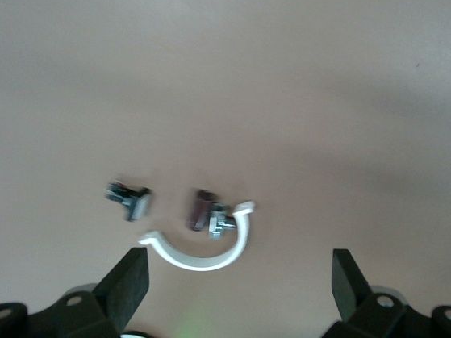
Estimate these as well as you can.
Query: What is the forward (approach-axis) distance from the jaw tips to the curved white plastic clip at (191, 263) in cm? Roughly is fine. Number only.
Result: 35
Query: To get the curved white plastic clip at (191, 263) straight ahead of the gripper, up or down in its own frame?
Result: down
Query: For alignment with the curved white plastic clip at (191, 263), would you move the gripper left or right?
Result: left
